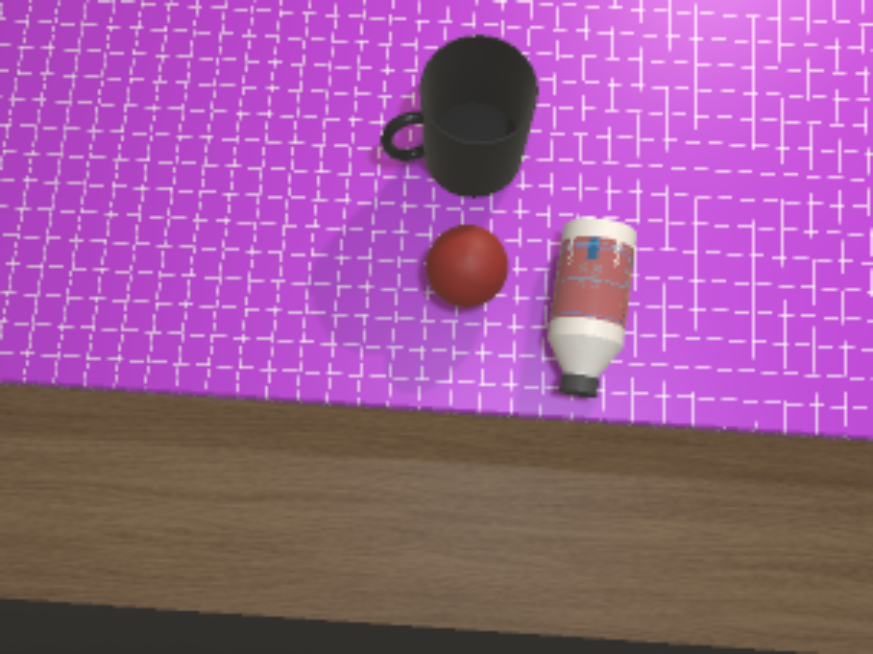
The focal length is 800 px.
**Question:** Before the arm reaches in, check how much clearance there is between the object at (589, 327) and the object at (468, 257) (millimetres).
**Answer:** approximately 39 mm

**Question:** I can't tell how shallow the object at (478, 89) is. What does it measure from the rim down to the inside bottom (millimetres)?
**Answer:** approximately 101 mm

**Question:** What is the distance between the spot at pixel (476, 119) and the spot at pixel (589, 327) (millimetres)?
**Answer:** approximately 219 mm

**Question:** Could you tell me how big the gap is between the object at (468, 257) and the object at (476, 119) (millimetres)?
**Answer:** approximately 38 mm

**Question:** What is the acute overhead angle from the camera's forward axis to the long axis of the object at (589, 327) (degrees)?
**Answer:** approximately 11°

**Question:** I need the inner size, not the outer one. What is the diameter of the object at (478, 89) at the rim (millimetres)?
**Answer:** approximately 85 mm

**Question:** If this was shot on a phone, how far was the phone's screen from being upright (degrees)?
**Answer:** approximately 78°

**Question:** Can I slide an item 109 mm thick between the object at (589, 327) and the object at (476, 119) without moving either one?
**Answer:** no

